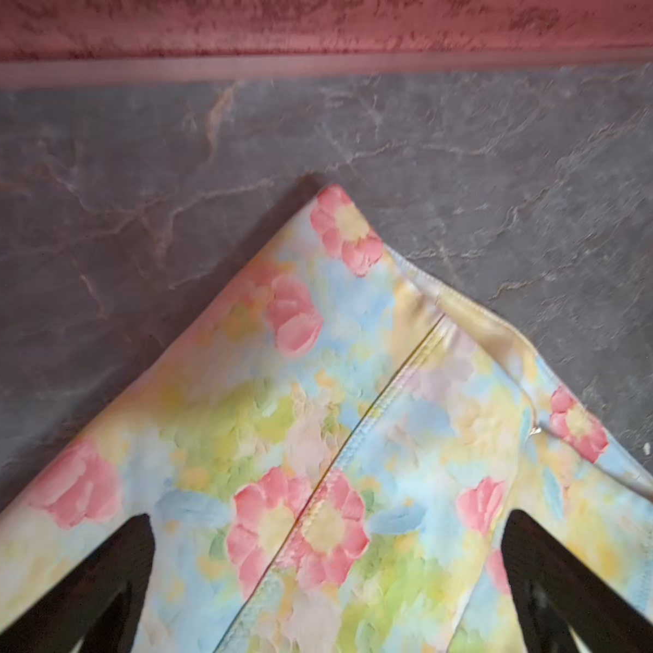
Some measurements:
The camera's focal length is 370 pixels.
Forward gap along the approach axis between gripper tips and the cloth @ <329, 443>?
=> 7 centimetres
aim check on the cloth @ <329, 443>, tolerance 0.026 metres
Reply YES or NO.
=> NO
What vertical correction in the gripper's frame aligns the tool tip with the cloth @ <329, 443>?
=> down: 4 centimetres
